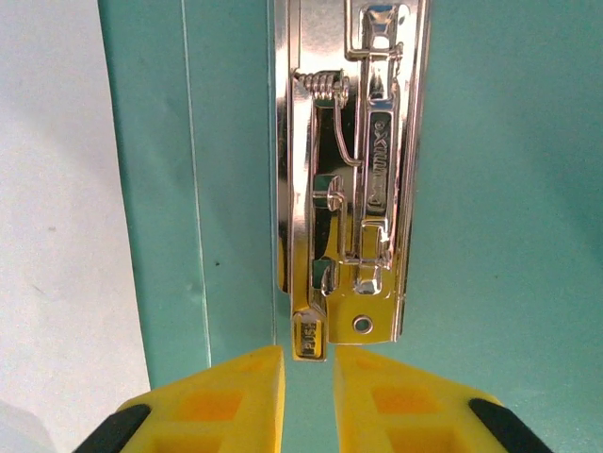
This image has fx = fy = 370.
Could you work out how far sideways the hand needs to shift to line up with the clip at column 353, row 189? Answer: 1.0 centimetres to the right
Should the arm shift up or down, in the image from its camera, to be aimed at the clip at column 353, row 189? Answer: Up
what depth is the clip at column 353, row 189 at Answer: 8.4 centimetres
